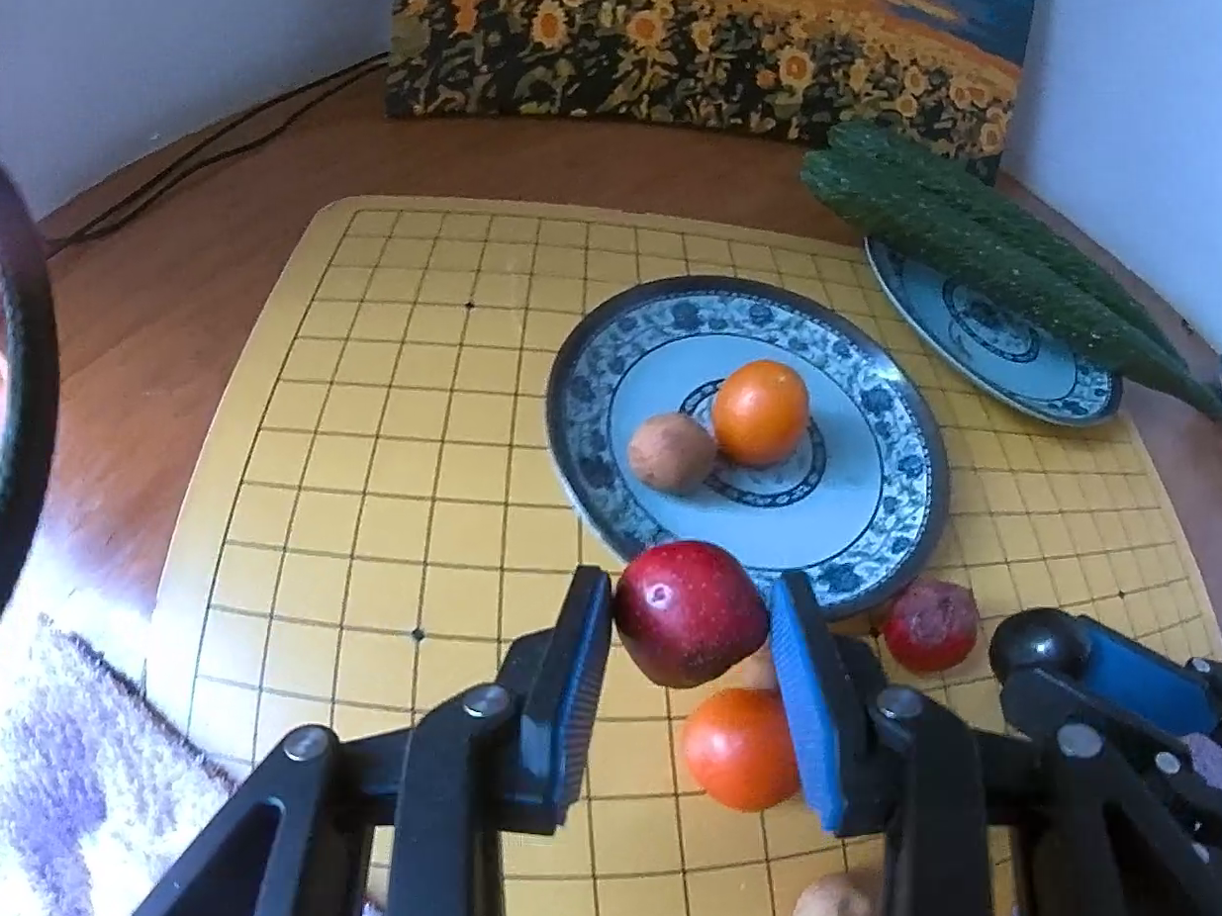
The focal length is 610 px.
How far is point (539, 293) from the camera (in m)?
0.244
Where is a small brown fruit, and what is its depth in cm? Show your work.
Position in the image: (669, 448)
Edges: (638, 428), (703, 479)
Size in pixels = √((703 - 638)² + (479 - 428)²) = 83 px
Actual size ≈ 2.5 cm
Distance = focal length · actual size / size in pixels = 610 · 2.5 / 83 = 18.4 cm
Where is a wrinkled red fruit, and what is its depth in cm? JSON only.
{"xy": [933, 622], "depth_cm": 16.3}
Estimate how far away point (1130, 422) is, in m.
0.300
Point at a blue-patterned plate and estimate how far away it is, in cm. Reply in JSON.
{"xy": [850, 511], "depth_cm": 20.7}
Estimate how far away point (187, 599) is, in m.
0.134
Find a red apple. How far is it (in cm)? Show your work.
Position in the image: (691, 613)
Edges: (646, 550), (726, 670)
Size in pixels = √((726 - 646)² + (670 - 550)²) = 144 px
Actual size ≈ 2.9 cm
Distance = focal length · actual size / size in pixels = 610 · 2.9 / 144 = 12.3 cm
